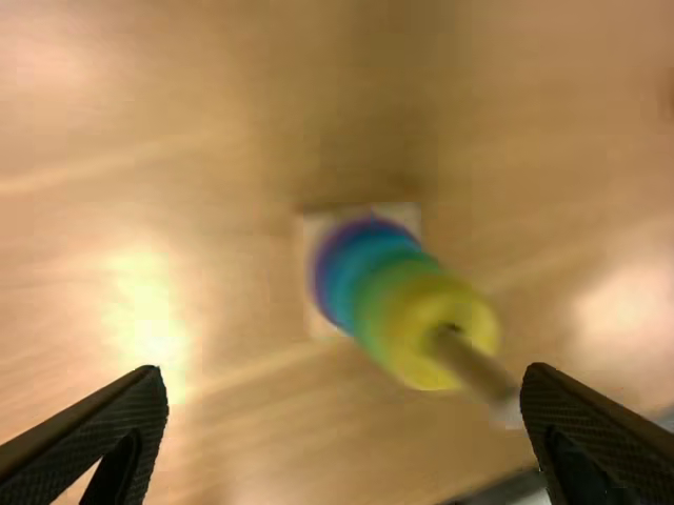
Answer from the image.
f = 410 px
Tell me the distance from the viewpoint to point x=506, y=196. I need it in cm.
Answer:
31.8 centimeters
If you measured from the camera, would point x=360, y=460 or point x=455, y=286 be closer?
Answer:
point x=455, y=286
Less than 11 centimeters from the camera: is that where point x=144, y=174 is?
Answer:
no
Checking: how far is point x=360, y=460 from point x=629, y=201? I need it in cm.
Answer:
31.2 centimeters
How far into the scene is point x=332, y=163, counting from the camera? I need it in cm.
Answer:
28.5 centimeters
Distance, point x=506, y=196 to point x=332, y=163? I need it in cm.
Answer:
13.9 centimeters
